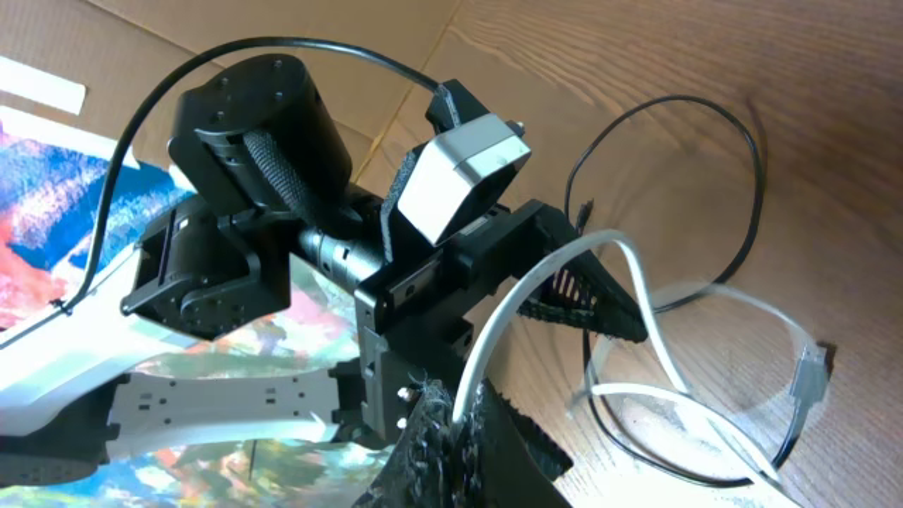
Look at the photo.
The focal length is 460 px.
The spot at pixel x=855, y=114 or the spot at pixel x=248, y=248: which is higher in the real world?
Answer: spot at pixel x=248, y=248
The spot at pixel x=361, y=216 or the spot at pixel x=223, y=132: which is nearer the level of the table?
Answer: spot at pixel x=361, y=216
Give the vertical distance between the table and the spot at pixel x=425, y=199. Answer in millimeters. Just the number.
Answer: 319
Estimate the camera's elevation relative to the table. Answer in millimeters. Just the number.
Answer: 415
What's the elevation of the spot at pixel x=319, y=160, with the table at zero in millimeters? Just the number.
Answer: 340
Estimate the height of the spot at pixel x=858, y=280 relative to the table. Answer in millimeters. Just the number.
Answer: 0
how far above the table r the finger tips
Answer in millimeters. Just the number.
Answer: 348
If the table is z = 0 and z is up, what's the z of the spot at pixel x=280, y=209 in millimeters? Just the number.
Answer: 344
